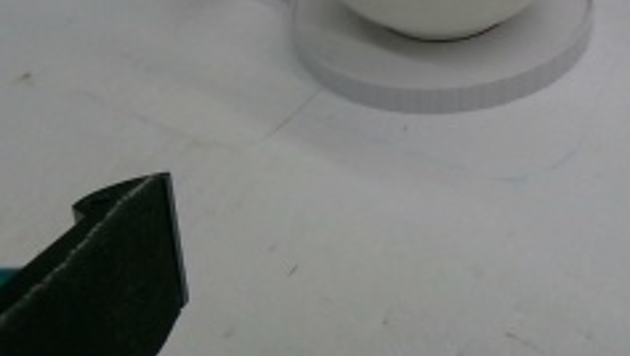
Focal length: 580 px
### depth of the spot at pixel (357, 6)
The z-distance from the camera to the spot at pixel (357, 6) is 27.2 centimeters.

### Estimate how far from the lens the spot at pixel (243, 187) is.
Looking through the camera, the spot at pixel (243, 187) is about 26.2 centimeters away.

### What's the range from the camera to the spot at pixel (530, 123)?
The spot at pixel (530, 123) is at a depth of 25.5 centimeters.

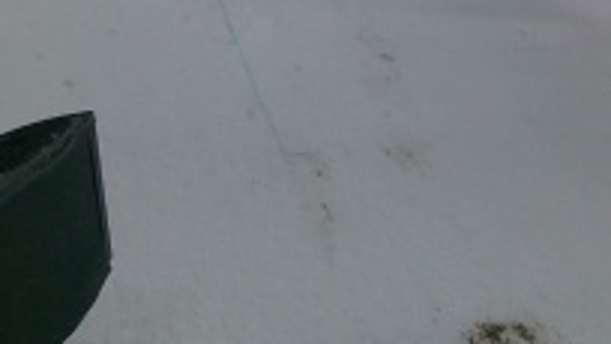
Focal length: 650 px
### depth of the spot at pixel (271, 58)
The z-distance from the camera to the spot at pixel (271, 58) is 24.6 centimeters.

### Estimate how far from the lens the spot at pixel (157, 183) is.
Looking through the camera, the spot at pixel (157, 183) is about 19.5 centimeters away.

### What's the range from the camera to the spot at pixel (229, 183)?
The spot at pixel (229, 183) is at a depth of 20.1 centimeters.

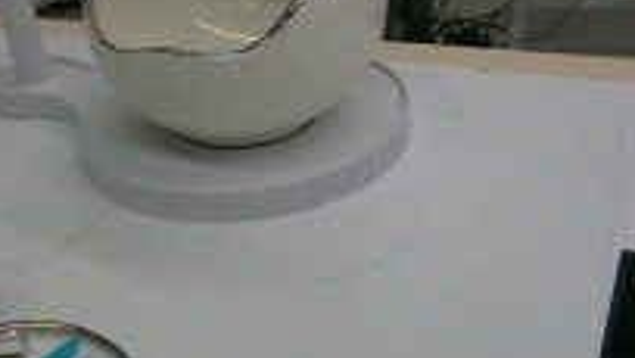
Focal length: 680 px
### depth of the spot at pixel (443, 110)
The z-distance from the camera to the spot at pixel (443, 110) is 36.5 centimeters.

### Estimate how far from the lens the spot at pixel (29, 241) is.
Looking through the camera, the spot at pixel (29, 241) is about 27.9 centimeters away.

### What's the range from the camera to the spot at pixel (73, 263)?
The spot at pixel (73, 263) is at a depth of 26.5 centimeters.

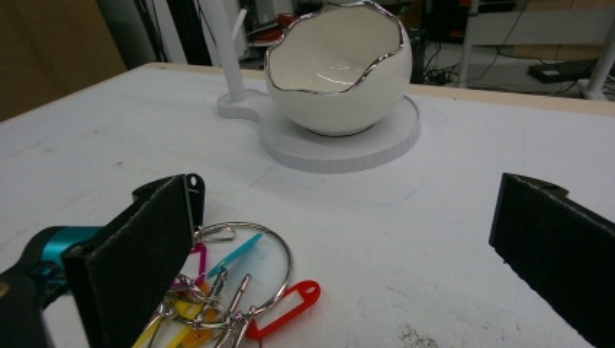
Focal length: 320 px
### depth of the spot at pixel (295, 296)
The z-distance from the camera to the spot at pixel (295, 296) is 18.4 centimeters.

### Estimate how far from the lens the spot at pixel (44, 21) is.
Looking through the camera, the spot at pixel (44, 21) is about 149.0 centimeters away.

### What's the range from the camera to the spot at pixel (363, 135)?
The spot at pixel (363, 135) is at a depth of 29.7 centimeters.

